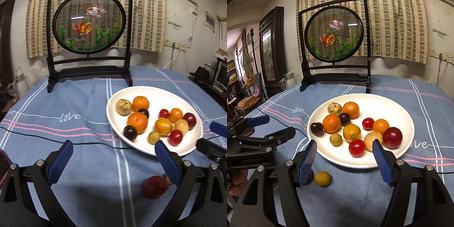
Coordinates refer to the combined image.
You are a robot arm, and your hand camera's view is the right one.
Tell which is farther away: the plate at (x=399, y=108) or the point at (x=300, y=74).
The point at (x=300, y=74).

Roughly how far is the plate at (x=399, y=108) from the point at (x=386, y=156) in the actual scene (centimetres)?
23 cm.

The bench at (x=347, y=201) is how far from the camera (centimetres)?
13 cm.

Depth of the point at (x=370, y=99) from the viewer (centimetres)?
33 cm.

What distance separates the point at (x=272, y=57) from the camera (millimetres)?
1186 mm.

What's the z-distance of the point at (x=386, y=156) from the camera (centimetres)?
8 cm.

